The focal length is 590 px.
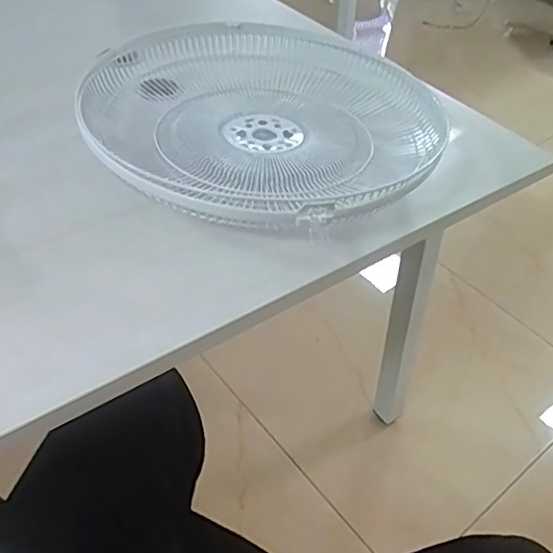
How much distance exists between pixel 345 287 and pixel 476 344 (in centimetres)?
46.3

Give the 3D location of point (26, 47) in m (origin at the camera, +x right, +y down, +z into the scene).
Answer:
(-0.498, -0.457, 1.168)

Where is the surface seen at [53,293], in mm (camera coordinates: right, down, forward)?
(-214, 16, 563)

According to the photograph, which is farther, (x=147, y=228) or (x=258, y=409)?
(x=258, y=409)

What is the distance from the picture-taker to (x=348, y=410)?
1446 millimetres

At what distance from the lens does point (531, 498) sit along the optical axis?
133.3 centimetres

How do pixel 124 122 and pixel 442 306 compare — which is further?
pixel 442 306

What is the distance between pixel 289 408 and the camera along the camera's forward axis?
1.451 meters

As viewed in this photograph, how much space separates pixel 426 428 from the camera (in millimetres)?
1396

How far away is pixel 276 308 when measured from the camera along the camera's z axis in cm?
59.9

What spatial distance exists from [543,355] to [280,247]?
132.1cm

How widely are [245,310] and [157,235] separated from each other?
5.51 inches

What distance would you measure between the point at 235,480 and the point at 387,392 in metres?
0.393

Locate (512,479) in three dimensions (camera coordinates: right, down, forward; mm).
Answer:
(541, 465, 1351)

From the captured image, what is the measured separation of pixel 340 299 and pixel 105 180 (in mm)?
1084

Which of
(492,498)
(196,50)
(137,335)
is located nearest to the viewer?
(137,335)

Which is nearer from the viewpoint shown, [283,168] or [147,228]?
[147,228]

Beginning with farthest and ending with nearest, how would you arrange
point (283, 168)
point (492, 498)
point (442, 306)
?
point (442, 306) > point (492, 498) > point (283, 168)

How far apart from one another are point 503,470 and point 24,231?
1.186 m

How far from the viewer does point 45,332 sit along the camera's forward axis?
53.2 centimetres

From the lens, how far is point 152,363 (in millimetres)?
526

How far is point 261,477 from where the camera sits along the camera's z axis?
1.281 m

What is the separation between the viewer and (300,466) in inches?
52.24
